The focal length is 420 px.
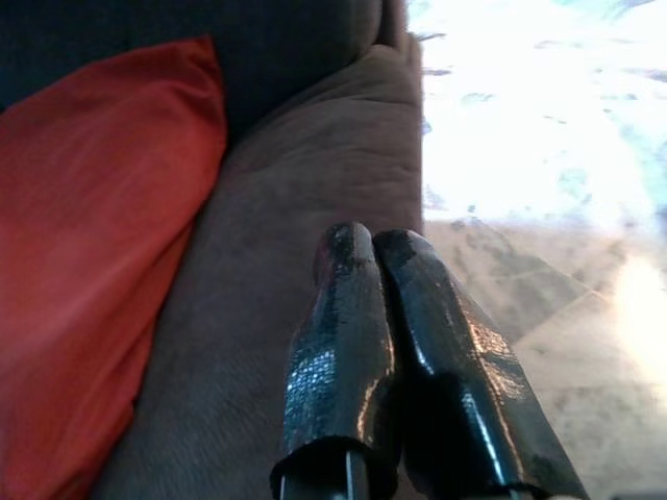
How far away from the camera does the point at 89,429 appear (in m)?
0.260

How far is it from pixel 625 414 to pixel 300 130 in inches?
27.18

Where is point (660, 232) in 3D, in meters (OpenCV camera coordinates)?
(0.695, -0.024, 0.881)

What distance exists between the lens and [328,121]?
0.440 m

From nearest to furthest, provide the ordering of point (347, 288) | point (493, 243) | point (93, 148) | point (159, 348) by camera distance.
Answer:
point (347, 288) < point (159, 348) < point (93, 148) < point (493, 243)

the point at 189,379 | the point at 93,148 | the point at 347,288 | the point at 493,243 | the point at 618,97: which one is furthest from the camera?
the point at 618,97

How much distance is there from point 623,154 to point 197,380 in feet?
3.854

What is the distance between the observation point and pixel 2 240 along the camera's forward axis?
39.4 cm

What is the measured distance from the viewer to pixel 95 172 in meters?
0.428

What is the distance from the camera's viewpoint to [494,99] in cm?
131.2

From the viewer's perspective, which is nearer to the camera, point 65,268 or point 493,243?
point 65,268

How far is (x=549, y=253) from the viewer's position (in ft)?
2.969

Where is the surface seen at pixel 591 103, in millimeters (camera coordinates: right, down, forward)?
(750, -407, 1204)

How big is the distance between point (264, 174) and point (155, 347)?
185 mm

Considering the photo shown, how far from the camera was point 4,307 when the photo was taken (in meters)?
0.329

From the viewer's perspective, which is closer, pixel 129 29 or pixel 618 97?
pixel 129 29

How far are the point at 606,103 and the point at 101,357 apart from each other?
4.563 ft

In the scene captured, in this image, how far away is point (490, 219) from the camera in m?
1.001

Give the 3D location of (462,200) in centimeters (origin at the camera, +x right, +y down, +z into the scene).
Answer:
(32.9, -11.1, 106.1)

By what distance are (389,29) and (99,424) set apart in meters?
0.557

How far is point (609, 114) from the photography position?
45.60 inches

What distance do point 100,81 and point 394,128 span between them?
36.4 centimetres

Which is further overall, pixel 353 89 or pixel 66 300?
pixel 353 89
